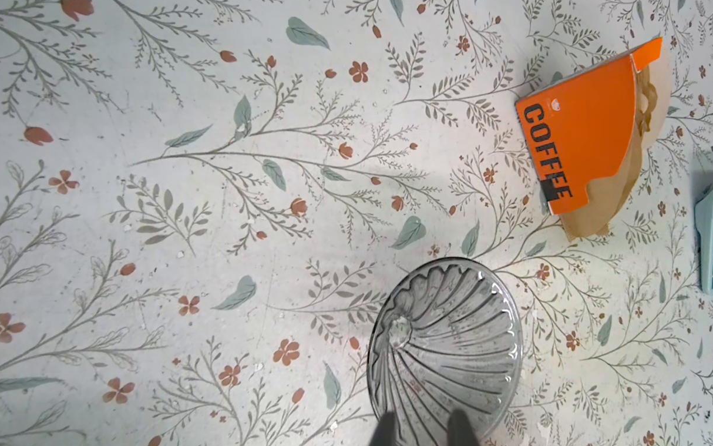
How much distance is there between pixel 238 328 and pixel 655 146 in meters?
0.490

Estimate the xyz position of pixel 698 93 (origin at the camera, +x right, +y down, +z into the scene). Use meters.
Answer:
(0.467, -0.166, 0.466)

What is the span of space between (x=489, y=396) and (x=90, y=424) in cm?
23.3

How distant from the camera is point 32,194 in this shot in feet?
0.815

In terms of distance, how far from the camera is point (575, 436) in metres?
0.370

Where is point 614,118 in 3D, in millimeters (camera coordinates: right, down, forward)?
(201, -75, 277)

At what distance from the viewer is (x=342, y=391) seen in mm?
298

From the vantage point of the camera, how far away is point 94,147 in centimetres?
25.8

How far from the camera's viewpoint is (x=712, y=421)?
17.52 inches

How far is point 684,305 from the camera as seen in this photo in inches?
17.14

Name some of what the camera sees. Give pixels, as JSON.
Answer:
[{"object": "clear ribbed glass dripper", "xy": [446, 352]}]

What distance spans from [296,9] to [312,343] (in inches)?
8.93

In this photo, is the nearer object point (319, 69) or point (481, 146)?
point (319, 69)

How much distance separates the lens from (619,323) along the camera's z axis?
0.397m

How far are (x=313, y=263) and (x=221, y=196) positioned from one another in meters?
0.074

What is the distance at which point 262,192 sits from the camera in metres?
0.286

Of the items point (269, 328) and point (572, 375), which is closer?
point (269, 328)

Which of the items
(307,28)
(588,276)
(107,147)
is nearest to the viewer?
(107,147)
